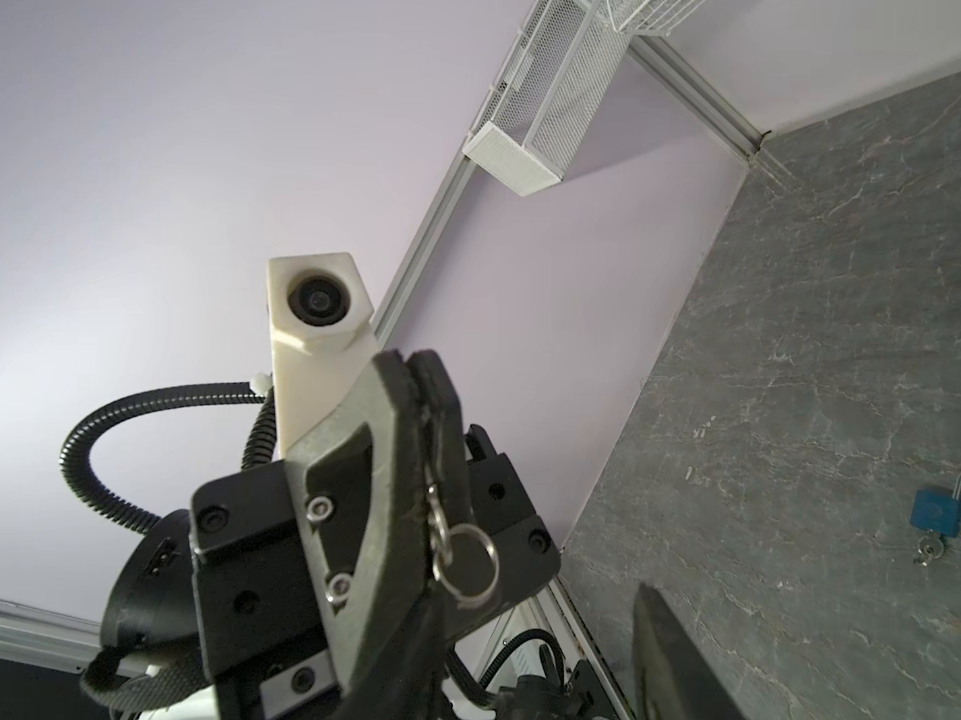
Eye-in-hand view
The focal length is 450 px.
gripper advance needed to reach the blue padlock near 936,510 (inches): 6.8
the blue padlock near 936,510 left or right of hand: right
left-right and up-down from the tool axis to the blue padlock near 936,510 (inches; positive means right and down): 11.2, 5.8
